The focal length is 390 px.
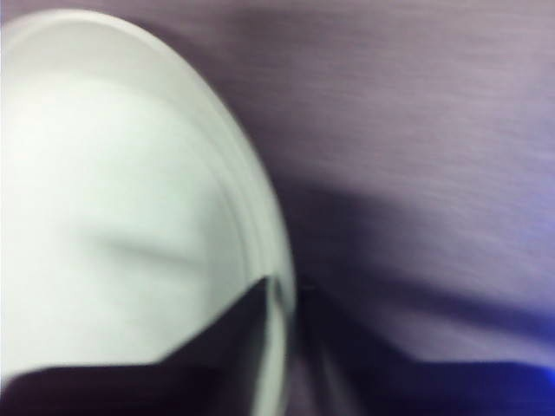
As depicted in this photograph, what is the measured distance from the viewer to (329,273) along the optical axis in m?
0.132

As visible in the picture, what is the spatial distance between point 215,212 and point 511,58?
99mm

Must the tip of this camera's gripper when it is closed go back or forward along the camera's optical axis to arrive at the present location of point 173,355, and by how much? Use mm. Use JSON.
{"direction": "back", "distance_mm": 48}

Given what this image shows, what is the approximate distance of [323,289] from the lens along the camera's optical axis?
0.137 metres

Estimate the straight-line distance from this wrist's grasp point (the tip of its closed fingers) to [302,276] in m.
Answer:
0.010

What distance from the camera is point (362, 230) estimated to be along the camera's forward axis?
0.424 feet

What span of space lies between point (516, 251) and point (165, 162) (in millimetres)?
116

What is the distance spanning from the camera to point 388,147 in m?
0.124

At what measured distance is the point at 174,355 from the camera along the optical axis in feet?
0.276

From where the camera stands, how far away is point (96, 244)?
6.10 inches

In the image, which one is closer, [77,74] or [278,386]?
[278,386]

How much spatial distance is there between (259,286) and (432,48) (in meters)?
0.085

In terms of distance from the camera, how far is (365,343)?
9.0cm

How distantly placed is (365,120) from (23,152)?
0.468ft

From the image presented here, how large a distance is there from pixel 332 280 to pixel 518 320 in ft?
0.182

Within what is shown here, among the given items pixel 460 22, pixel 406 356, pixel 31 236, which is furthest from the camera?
pixel 31 236

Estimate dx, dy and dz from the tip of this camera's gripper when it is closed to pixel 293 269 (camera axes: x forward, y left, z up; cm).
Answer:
(0.5, -0.3, 0.5)

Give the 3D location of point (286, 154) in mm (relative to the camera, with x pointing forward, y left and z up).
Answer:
(138, -1, 19)

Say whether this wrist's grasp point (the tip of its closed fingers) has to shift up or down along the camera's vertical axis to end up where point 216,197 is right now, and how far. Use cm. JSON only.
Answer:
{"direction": "up", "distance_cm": 3.1}

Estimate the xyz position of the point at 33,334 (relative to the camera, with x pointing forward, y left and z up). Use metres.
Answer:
(0.171, 0.109, -0.055)

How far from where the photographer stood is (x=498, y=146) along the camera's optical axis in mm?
112

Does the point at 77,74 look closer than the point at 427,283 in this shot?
No

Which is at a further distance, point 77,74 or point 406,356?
point 77,74

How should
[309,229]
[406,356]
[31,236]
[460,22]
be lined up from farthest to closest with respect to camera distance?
[31,236] → [309,229] → [460,22] → [406,356]

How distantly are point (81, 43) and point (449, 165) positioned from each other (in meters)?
0.141

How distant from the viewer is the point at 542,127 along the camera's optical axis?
0.107 m

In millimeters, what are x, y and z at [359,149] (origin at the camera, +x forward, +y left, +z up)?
(128, -25, 19)
